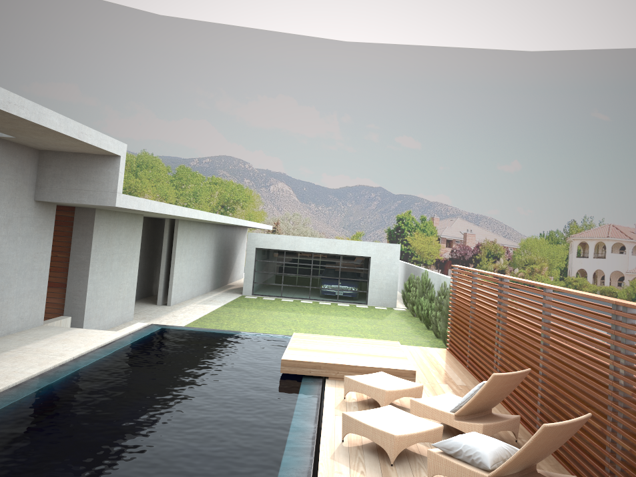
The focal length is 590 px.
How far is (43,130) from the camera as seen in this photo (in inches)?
322

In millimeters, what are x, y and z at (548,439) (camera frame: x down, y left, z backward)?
(1555, -1789, -4684)

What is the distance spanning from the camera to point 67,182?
10.6 m

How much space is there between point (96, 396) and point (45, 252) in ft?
16.6

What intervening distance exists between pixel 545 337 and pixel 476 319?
3541 mm

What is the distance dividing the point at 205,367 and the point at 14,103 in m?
4.56

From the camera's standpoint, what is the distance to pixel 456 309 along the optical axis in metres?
11.7

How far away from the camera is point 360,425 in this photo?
604 centimetres

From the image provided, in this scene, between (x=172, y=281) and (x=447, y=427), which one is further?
(x=172, y=281)

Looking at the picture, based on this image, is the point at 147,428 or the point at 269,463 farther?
the point at 147,428

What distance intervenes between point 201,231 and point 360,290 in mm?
7432

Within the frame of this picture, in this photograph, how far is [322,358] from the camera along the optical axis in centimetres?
919

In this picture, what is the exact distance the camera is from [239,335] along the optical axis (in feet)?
39.5

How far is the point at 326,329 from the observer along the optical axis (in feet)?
59.1

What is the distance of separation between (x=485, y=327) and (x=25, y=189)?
8.13 metres

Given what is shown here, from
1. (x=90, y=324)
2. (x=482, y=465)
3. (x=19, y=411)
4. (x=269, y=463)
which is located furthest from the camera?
(x=90, y=324)

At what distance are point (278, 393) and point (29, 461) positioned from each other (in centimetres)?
340

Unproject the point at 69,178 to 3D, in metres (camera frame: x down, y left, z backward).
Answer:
(-1.09, 4.48, -10.62)

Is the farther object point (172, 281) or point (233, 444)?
point (172, 281)

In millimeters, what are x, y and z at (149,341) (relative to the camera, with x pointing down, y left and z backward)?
(1838, 3033, -10775)

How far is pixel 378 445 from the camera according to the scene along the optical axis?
246 inches

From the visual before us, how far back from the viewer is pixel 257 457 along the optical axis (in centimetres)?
568

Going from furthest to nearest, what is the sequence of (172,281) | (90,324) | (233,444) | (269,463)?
1. (172,281)
2. (90,324)
3. (233,444)
4. (269,463)
